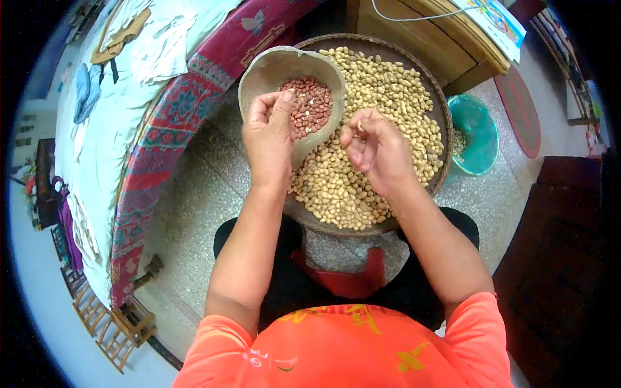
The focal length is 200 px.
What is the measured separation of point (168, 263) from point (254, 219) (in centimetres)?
99.6

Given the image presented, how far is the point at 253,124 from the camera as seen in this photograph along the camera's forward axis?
237 millimetres

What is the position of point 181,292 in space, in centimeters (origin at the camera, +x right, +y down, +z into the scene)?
(-75.8, 54.9, 86.9)

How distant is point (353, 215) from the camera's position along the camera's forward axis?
0.437 m

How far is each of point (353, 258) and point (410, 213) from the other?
56.6 cm

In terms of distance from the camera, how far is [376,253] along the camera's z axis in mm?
708

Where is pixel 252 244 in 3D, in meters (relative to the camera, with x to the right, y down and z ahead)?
(-0.082, 0.064, 0.255)

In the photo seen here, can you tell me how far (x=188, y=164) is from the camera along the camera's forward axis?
786mm

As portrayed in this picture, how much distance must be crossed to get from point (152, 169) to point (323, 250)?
0.665m

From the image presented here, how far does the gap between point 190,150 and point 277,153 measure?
77.5 centimetres

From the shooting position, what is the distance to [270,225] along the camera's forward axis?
0.267 m

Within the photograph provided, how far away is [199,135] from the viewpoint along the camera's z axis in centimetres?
76.9

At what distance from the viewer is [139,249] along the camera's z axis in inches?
20.76

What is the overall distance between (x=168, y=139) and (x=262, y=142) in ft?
1.144

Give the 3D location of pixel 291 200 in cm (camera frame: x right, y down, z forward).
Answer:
(-4.9, 0.7, 46.5)

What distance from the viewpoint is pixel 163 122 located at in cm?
33.1

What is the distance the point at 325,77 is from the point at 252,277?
40.9cm

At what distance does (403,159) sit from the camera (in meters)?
0.219
